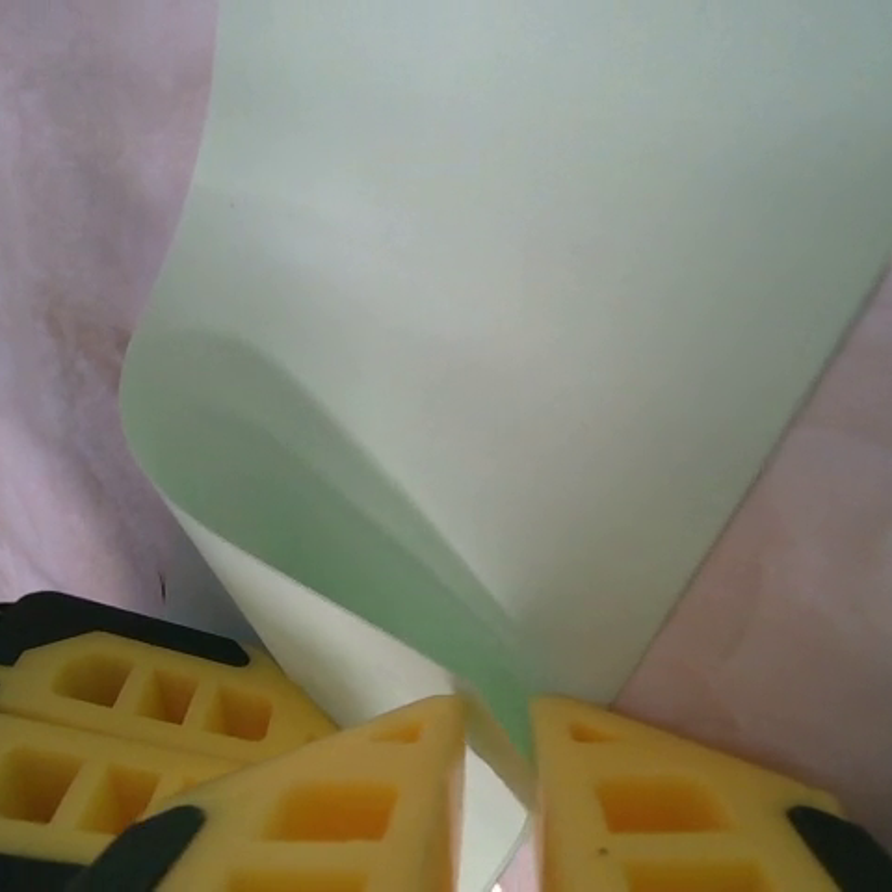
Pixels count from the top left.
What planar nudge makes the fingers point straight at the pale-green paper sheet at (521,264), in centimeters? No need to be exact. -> 0 cm to the right, 6 cm up
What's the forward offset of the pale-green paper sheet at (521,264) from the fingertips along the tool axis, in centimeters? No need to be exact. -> 1 cm
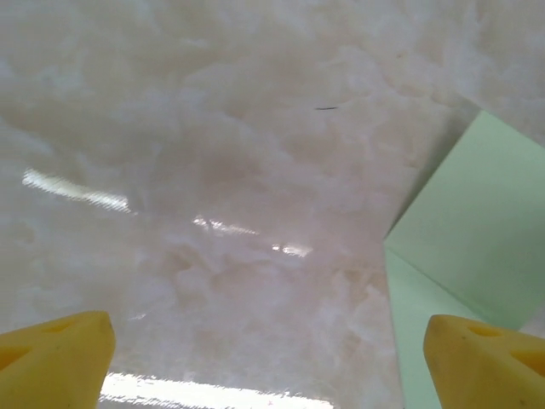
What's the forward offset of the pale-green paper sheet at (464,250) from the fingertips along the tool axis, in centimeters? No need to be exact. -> 11 cm
